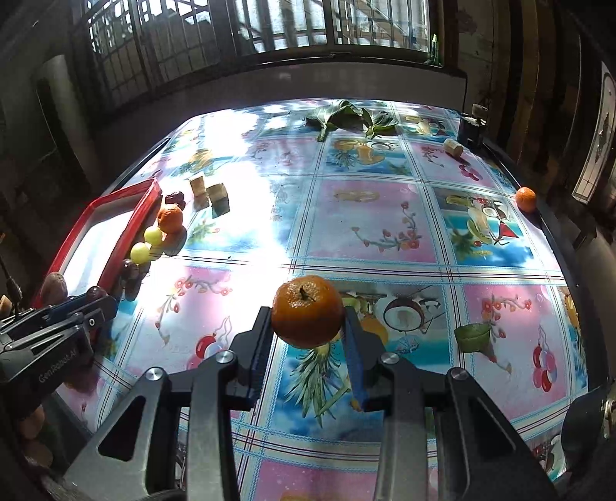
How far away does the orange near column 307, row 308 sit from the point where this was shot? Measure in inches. 3.9 inches.
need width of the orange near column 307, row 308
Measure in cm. 3.3 centimetres.
